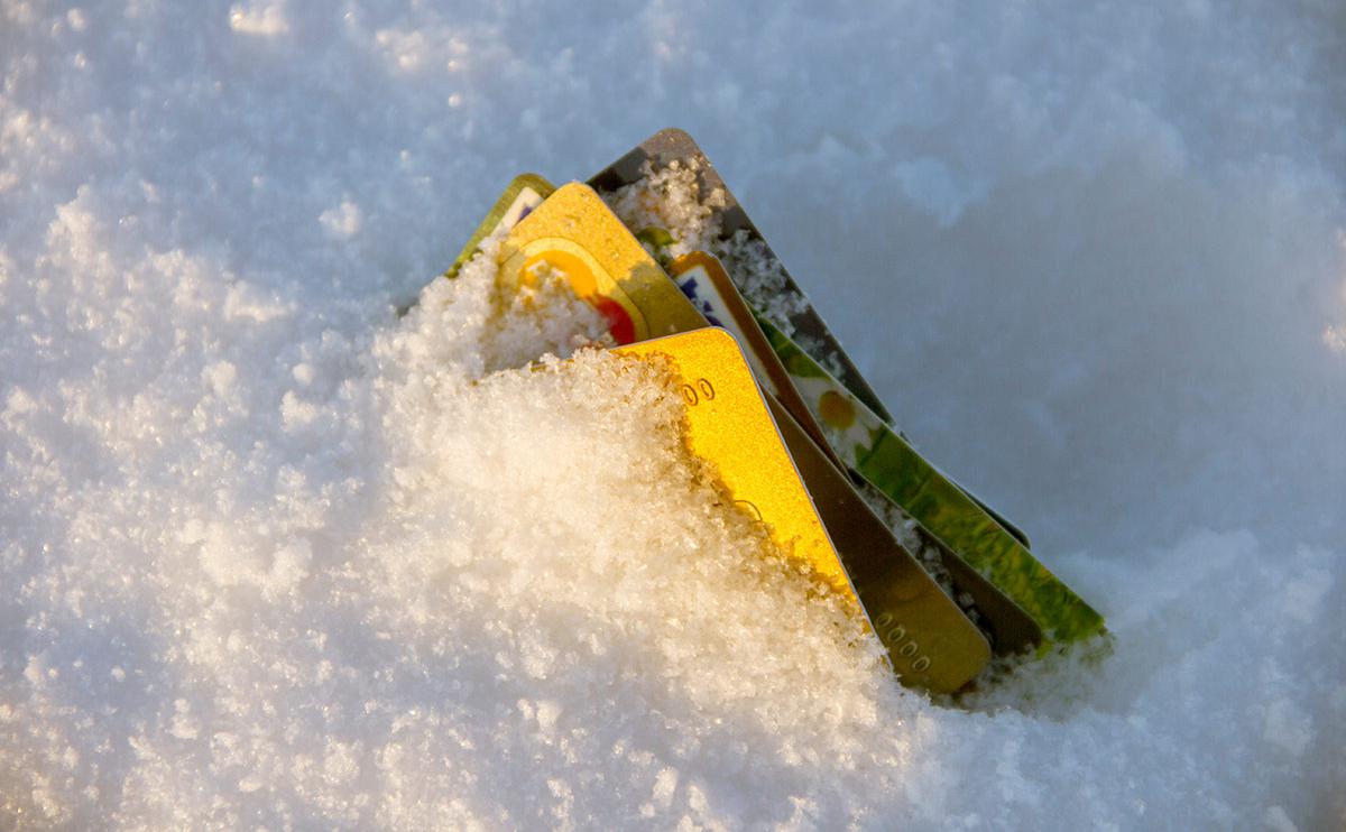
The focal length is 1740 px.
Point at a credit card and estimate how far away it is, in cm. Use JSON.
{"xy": [738, 440], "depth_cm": 22.6}
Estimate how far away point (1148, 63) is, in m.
0.280
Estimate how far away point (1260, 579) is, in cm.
24.1
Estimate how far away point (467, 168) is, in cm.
26.8
